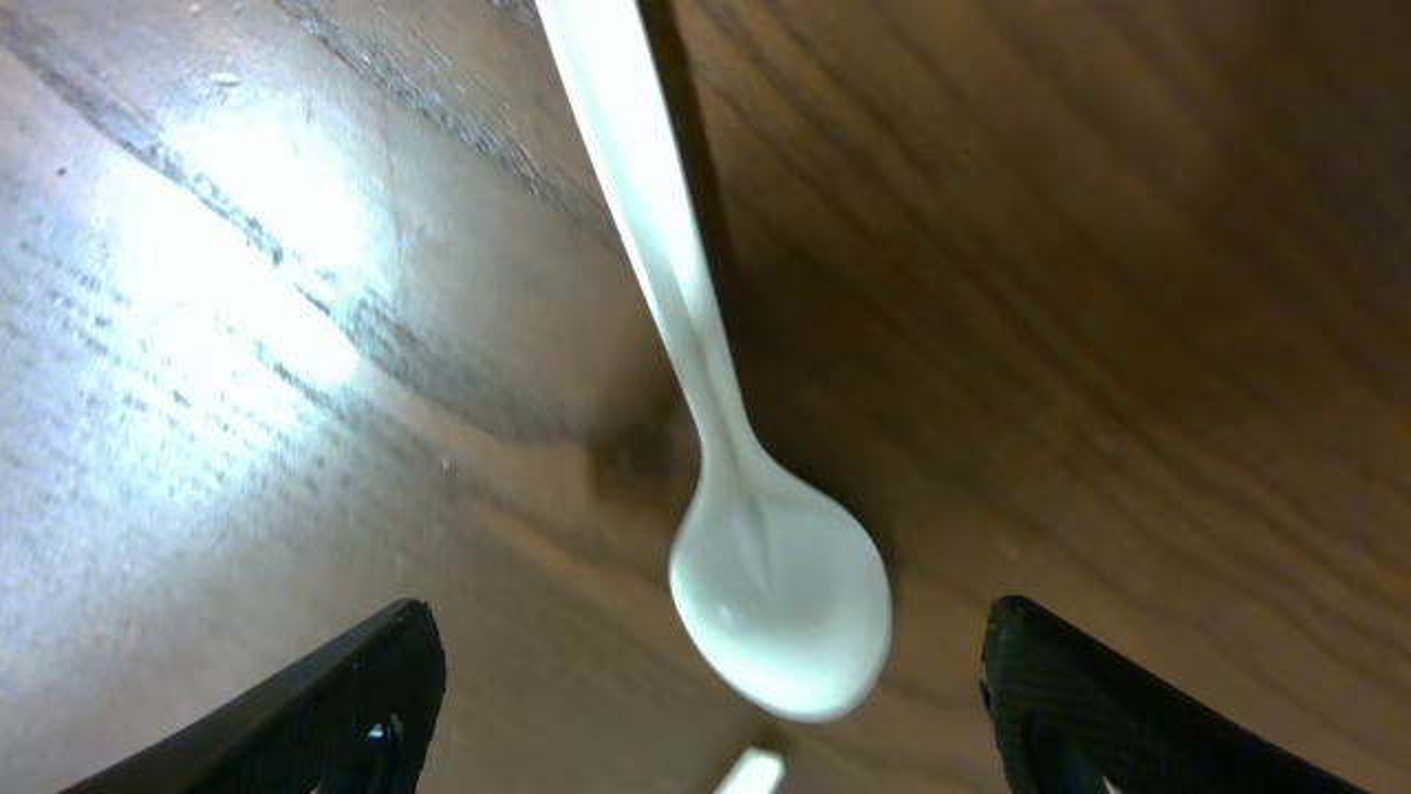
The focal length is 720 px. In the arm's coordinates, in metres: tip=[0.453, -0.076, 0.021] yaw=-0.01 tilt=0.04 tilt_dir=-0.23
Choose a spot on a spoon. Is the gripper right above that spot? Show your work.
Spoon: pixel (781, 594)
Going straight down, the gripper lands at: (691, 509)
Error right in the image: about 0.016 m
Error up in the image: about -0.019 m
Image right, in the arm's axes = (cos(yaw), sin(yaw)) = (cos(-0.01), sin(-0.01)) = (1.000, -0.010)
Image up, in the arm's axes = (-sin(yaw), cos(yaw)) = (0.010, 1.000)
Move = error right * image right + error up * image up = 0.016 * (1.000, -0.010) + (-0.019) * (0.010, 1.000) = (0.016, -0.019) m
Goal = tip + move = (0.453, -0.076) + (0.016, -0.019) = (0.469, -0.095) m
Length of the move = sqrt(0.016^2 + (-0.019)^2) = 0.025 m
Lined up (within 0.02 m)? 0.025 >= 0.02, so no
